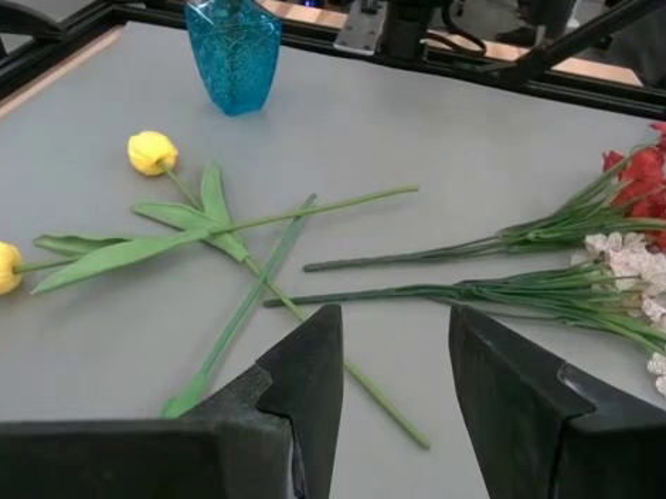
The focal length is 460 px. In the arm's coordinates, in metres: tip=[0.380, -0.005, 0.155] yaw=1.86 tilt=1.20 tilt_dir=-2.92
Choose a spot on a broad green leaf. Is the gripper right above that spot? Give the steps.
Broad green leaf: pixel (125, 253)
Going straight down, the gripper lands: below the image
Offset right in the image ≈ -0.138 m
Offset up in the image ≈ 0.146 m
Image right, in the arm's axes = (cos(yaw), sin(yaw)) = (cos(1.86), sin(1.86)) = (-0.285, 0.958)
Image up, in the arm's axes = (-sin(yaw), cos(yaw)) = (-0.958, -0.285)
Move = offset right · image right + offset up · image up = -0.138 · (-0.285, 0.958) + 0.146 · (-0.958, -0.285) = (-0.101, -0.174) m
New position = tip + move = (0.380, -0.005) + (-0.101, -0.174) = (0.279, -0.179) m
Distance to move = √((-0.101)² + (-0.174)²) = 0.201 m
Lined up (within 0.02 m)? 0.201 ≥ 0.02, so no
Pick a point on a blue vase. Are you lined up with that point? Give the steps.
Blue vase: pixel (234, 29)
Going straight down, the gripper lands: below the image
Offset right in the image ≈ -0.110 m
Offset up in the image ≈ 0.361 m
Image right, in the arm's axes = (cos(yaw), sin(yaw)) = (cos(1.86), sin(1.86)) = (-0.285, 0.958)
Image up, in the arm's axes = (-sin(yaw), cos(yaw)) = (-0.958, -0.285)
Move = offset right · image right + offset up · image up = -0.110 · (-0.285, 0.958) + 0.361 · (-0.958, -0.285) = (-0.314, -0.208) m
New position = tip + move = (0.380, -0.005) + (-0.314, -0.208) = (0.066, -0.213) m
Distance to move = √((-0.314)² + (-0.208)²) = 0.377 m
Lined up (within 0.02 m)? 0.377 ≥ 0.02, so no
